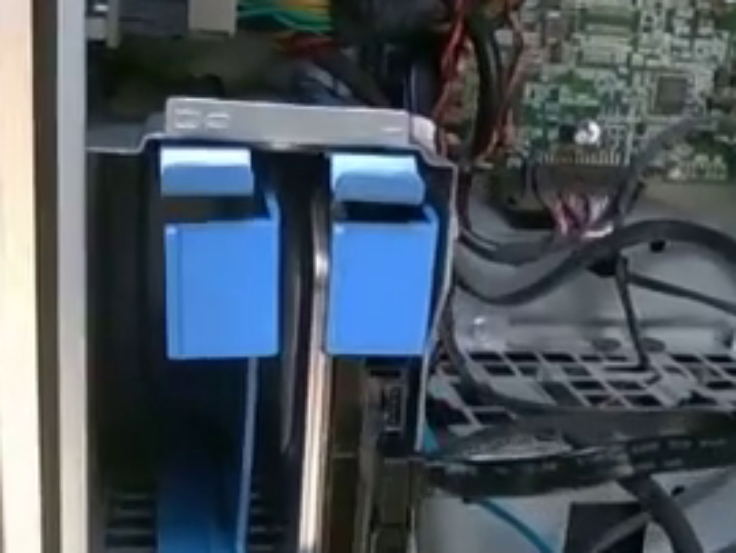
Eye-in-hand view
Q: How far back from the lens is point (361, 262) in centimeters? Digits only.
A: 20.3
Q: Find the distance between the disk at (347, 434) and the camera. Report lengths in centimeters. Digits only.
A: 21.8
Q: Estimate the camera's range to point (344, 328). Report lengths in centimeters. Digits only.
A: 20.6
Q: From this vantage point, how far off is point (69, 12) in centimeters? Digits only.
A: 17.0
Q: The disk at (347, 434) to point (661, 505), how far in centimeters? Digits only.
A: 11.4
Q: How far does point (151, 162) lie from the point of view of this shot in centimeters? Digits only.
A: 19.7
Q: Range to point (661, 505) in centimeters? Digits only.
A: 29.0
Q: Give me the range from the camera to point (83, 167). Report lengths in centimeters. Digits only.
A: 17.8
